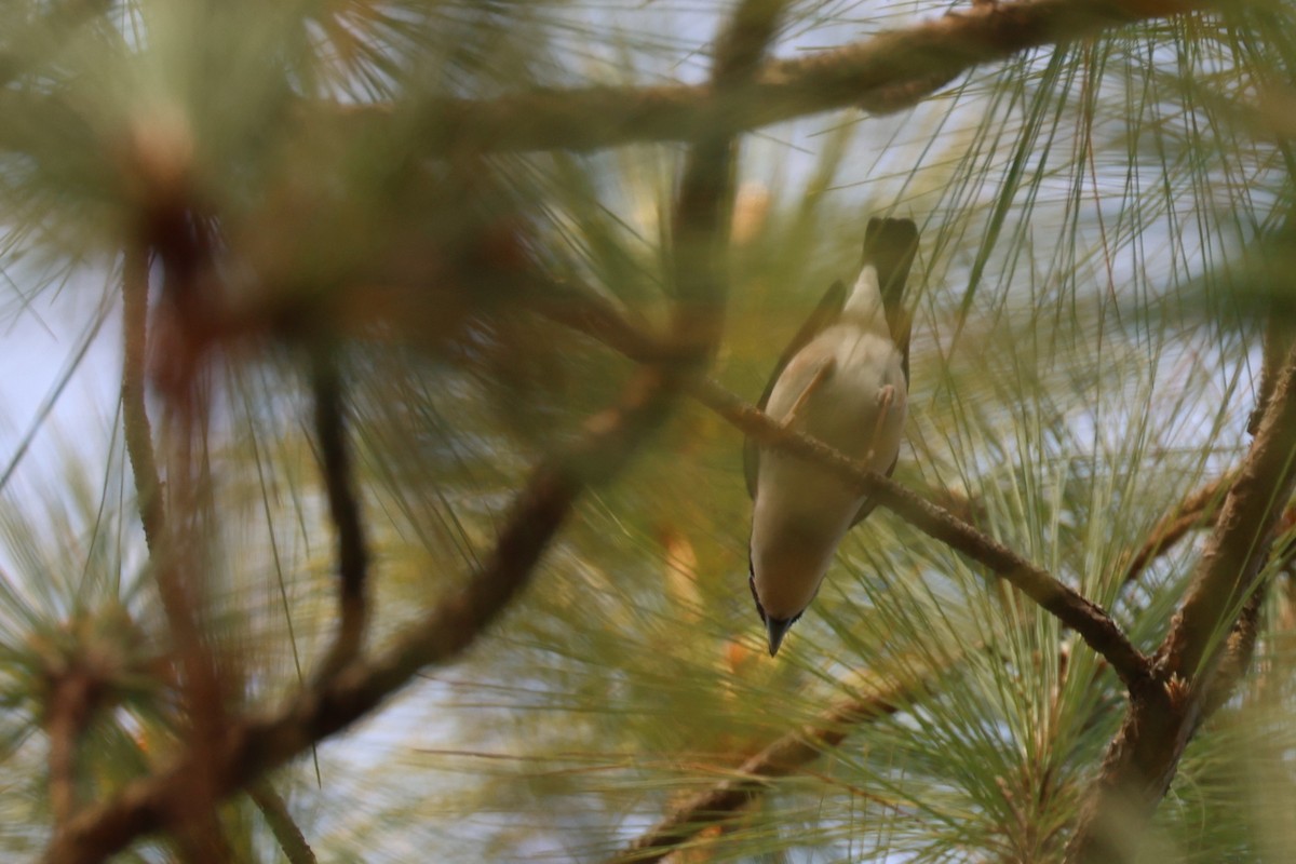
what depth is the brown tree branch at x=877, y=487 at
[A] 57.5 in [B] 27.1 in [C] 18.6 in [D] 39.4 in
[C]
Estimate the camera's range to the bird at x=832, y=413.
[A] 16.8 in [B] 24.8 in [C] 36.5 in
[B]
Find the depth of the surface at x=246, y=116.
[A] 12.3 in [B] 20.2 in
[A]
